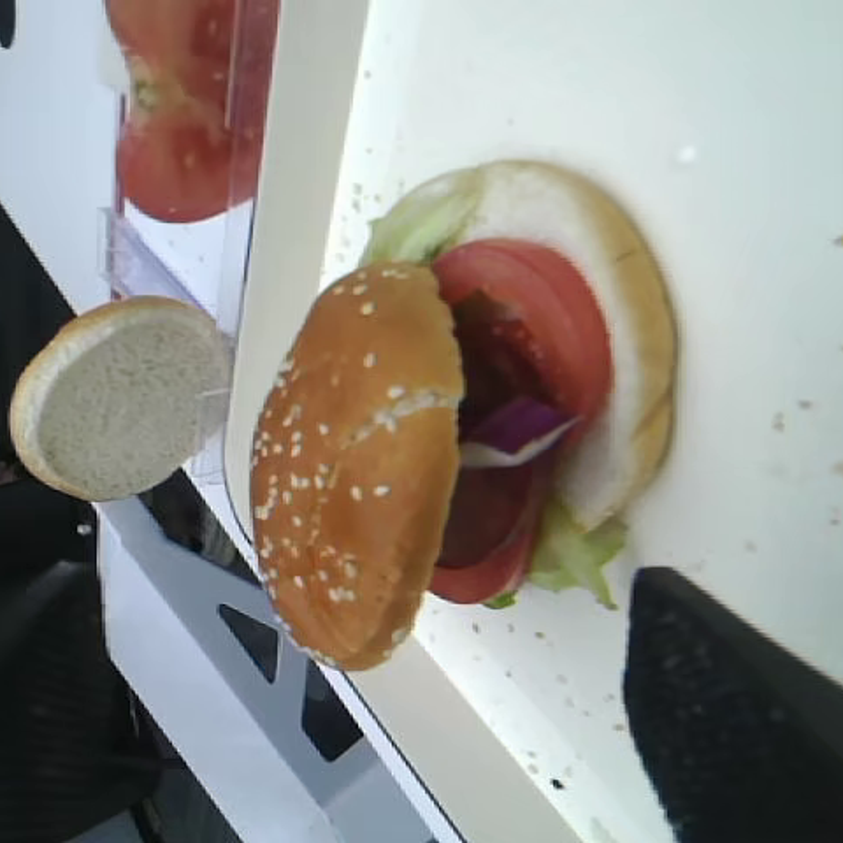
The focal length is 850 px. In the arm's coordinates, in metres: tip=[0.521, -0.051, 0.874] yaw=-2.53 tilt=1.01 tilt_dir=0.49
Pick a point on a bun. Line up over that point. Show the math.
Bun: at (353, 475)
Where the gripper would land: (771, 497)
Gap right in the image ≈ -0.034 m
Gap up in the image ≈ 0.008 m
Image right, in the arm's axes = (cos(yaw), sin(yaw)) = (cos(-2.53), sin(-2.53)) = (-0.819, -0.574)
Image up, in the arm's axes = (-sin(yaw), cos(yaw)) = (0.574, -0.819)
Move = gap right × image right + gap up × image up = -0.034 × (-0.819, -0.574) + 0.008 × (0.574, -0.819) = (0.032, 0.013) m
Goal = tip + move = (0.521, -0.051) + (0.032, 0.013) = (0.553, -0.038) m
Length of the move = √(0.032² + 0.013²) = 0.035 m
Lined up before moving (within 0.02 m)? 0.035 ≥ 0.02, so no
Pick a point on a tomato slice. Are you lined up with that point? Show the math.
Tomato slice: at (533, 338)
Where the gripper would land: (771, 497)
Gap right in the image ≈ -0.041 m
Gap up in the image ≈ 0.027 m
Image right, in the arm's axes = (cos(yaw), sin(yaw)) = (cos(-2.53), sin(-2.53)) = (-0.819, -0.574)
Image up, in the arm's axes = (-sin(yaw), cos(yaw)) = (0.574, -0.819)
Move = gap right × image right + gap up × image up = -0.041 × (-0.819, -0.574) + 0.027 × (0.574, -0.819) = (0.049, 0.001) m
Goal = tip + move = (0.521, -0.051) + (0.049, 0.001) = (0.570, -0.050) m
Length of the move = √(0.049² + 0.001²) = 0.049 m
Lined up (within 0.02 m)? 0.049 ≥ 0.02, so no
